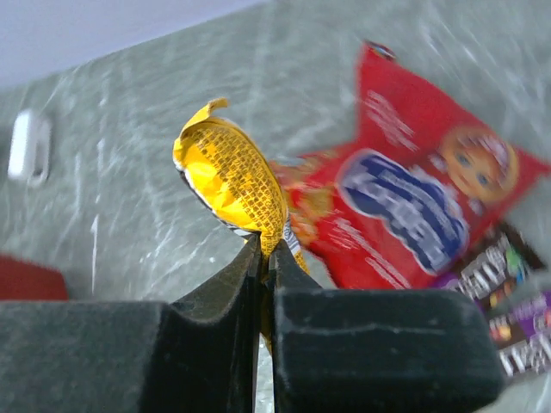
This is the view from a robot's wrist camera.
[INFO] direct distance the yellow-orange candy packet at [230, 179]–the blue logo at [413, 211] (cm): 18.1
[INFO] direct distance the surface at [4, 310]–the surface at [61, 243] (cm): 49.6
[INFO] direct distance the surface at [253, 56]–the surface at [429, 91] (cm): 24.9
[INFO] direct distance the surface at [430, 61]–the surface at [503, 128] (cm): 11.2
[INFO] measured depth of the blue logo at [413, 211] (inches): 10.1
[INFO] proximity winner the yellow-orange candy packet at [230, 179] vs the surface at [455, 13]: yellow-orange candy packet at [230, 179]
